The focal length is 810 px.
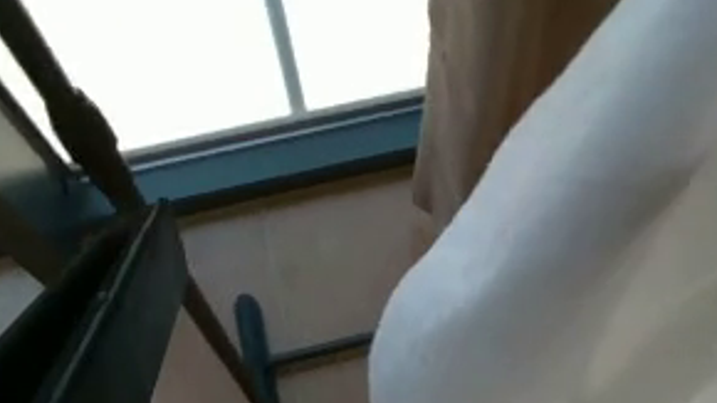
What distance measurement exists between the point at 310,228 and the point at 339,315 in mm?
172

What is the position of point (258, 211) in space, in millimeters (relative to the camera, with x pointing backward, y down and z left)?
(-1454, 19, 174)

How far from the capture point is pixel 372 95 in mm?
1503

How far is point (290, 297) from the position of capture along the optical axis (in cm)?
136.9

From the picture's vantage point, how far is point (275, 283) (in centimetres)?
138.3

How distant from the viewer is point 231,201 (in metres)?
1.45

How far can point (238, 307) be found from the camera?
134.0cm

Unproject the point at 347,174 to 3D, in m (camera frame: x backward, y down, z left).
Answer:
(-1.463, -0.047, 0.017)

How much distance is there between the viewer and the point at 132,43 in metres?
1.26

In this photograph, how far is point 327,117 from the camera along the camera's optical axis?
1.48m

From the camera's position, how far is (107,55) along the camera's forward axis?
1267mm

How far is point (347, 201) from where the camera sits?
4.776 feet

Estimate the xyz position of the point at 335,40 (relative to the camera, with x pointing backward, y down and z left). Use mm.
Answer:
(-1365, -264, 35)
